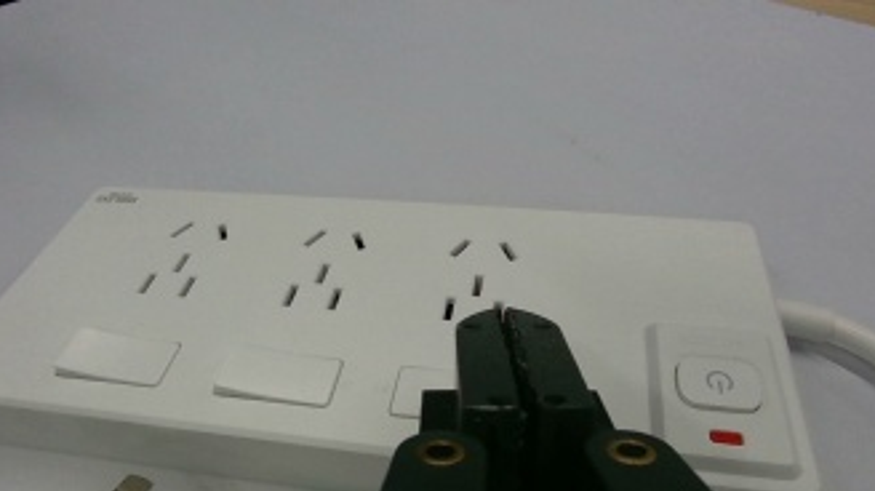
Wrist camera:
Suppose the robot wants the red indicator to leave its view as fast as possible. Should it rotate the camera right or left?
Left.

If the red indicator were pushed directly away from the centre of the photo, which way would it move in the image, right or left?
Right.

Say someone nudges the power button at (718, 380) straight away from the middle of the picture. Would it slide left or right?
Right.

